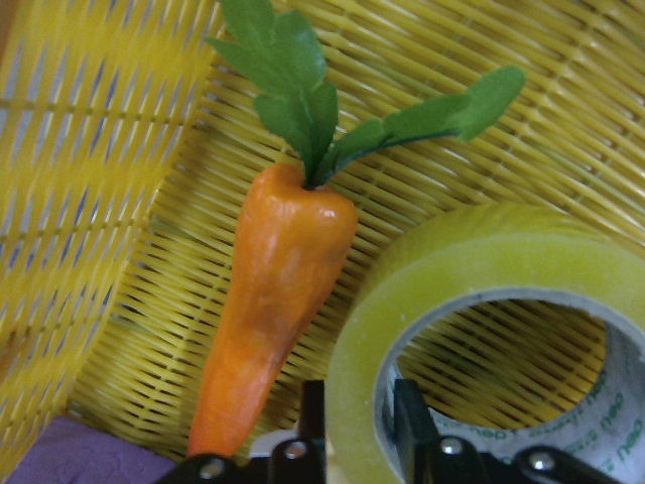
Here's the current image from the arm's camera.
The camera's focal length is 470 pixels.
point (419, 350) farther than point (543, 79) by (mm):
33
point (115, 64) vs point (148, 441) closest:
point (115, 64)
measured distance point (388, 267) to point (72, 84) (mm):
103
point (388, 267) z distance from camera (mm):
142
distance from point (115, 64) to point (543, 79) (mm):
134
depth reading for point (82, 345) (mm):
194
